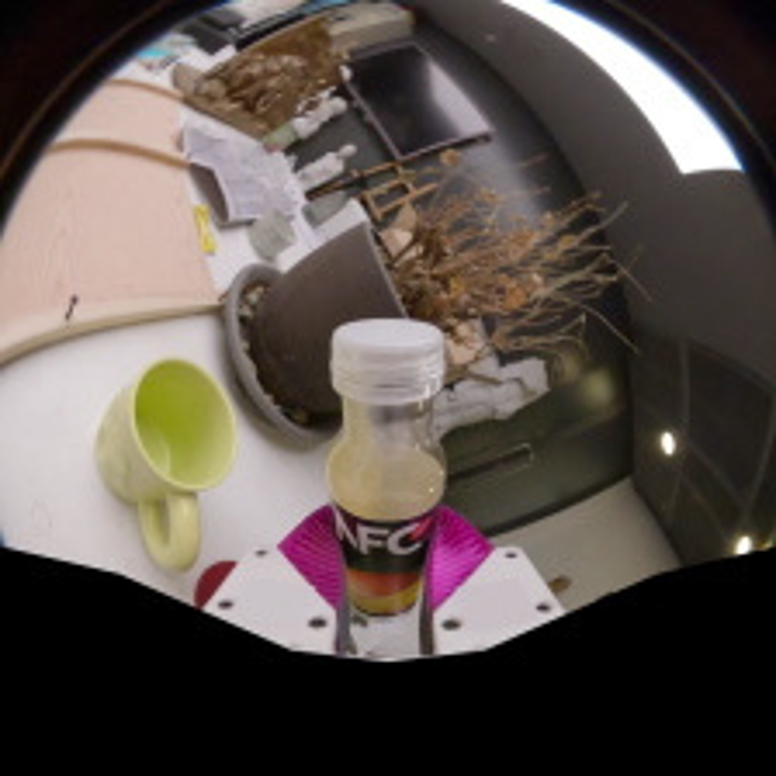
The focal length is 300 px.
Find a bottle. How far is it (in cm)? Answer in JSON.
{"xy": [386, 472], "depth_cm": 9.5}
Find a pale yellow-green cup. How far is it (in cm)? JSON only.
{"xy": [168, 438], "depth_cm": 18.3}
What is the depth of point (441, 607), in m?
0.066
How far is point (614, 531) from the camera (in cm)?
247.6
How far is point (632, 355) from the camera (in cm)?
231.5
